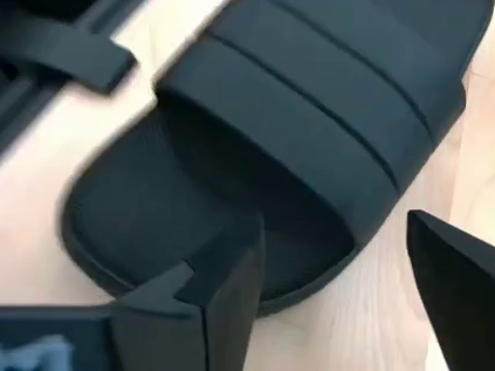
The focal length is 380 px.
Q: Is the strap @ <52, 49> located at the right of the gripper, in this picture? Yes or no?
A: no
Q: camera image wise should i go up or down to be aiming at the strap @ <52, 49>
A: up
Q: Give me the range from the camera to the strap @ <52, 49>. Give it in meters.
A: 0.180
